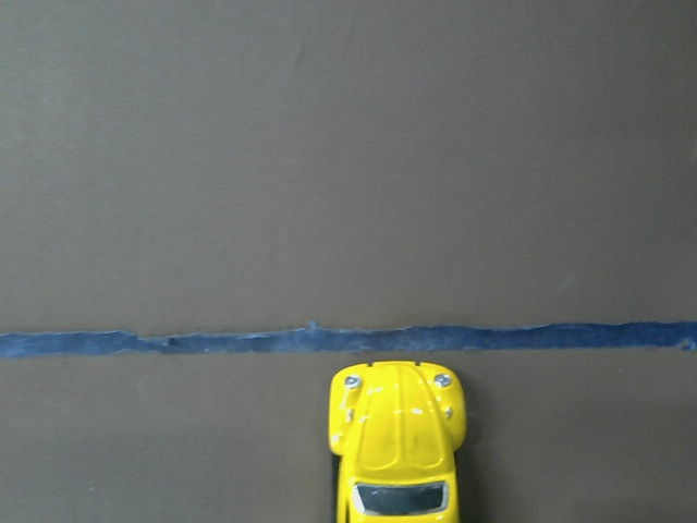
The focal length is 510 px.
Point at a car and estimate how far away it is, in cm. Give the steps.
Location: (398, 418)
Opposite edges: (329, 441), (462, 441)
Size in pixels = 462 - 329 = 133 px
Physical size ≈ 4.6 cm
Distance from the camera = focal length · physical size / size in pixels = 510 · 4.6 / 133 = 17.6 cm
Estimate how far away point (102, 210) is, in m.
0.193
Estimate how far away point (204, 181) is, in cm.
19.3
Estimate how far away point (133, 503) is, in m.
0.195
